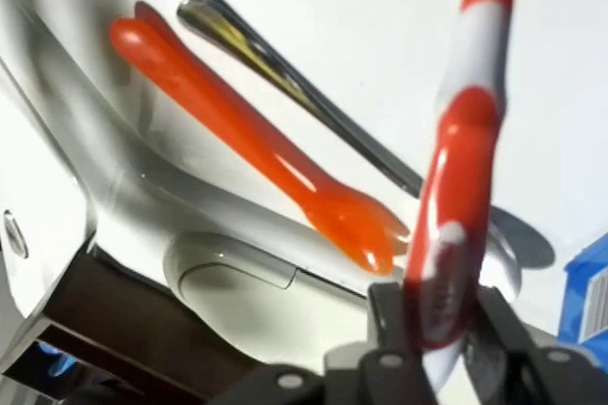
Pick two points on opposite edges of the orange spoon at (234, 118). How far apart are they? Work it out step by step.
Actual size ≈ 15.6 cm
Opposite edges: (119, 20), (393, 255)
Apparent size = √((393 − 119)² + (255 − 20)²) = 361 px
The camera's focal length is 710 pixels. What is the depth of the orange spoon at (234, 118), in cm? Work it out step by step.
Depth = focal length × actual size / apparent size = 710 × 15.6 / 361 = 30.7 cm
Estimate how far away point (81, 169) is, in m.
0.412
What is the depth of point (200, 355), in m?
0.492
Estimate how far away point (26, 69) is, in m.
0.388
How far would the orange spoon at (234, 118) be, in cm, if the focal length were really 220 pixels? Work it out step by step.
Depth = focal length × actual size / apparent size = 220 × 15.6 / 361 = 9.5 cm
